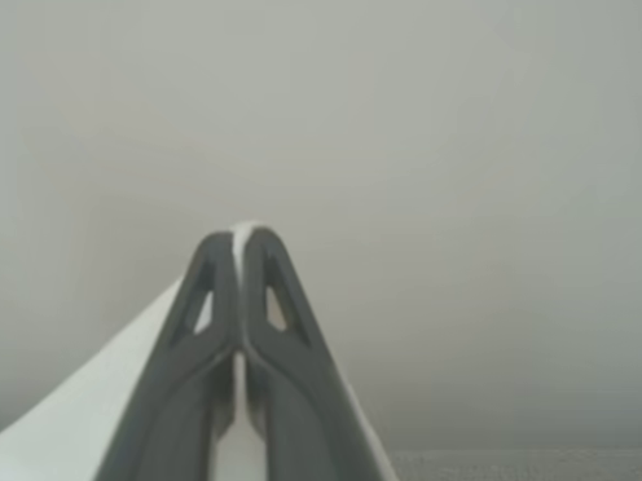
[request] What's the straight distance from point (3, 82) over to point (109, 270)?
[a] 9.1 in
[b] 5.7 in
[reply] [b] 5.7 in
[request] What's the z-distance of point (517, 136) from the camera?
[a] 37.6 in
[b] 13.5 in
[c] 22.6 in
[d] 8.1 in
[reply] [b] 13.5 in
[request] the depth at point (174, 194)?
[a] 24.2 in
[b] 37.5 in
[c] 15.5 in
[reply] [c] 15.5 in
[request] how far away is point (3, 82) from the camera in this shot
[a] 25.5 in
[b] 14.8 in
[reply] [b] 14.8 in
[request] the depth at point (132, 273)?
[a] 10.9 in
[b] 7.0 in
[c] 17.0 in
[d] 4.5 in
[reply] [c] 17.0 in
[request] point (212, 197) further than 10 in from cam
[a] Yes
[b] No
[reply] [a] Yes
